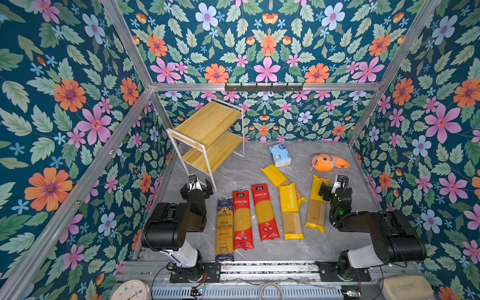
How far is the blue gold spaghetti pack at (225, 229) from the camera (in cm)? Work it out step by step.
Physical size ≈ 28.8 cm
Endpoints: (225, 197), (225, 261)
Size in the image = 261 - 197 = 64 px
Focal length ≈ 180 px
Distance from the camera = focal length · physical size / size in the image = 180 · 28.8 / 64 = 81.0 cm
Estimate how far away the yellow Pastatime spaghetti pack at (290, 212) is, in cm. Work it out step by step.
Physical size ≈ 9.3 cm
Endpoints: (281, 213), (300, 210)
Size in the image = √((300 - 281)² + (213 - 210)²) = 19 px
Distance from the camera = focal length · physical size / size in the image = 180 · 9.3 / 19 = 88.1 cm
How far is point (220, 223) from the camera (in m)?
0.869
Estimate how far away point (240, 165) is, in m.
1.118
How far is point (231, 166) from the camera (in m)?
1.118
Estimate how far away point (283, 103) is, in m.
1.051
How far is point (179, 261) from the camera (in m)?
0.587
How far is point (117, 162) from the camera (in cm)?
76.8
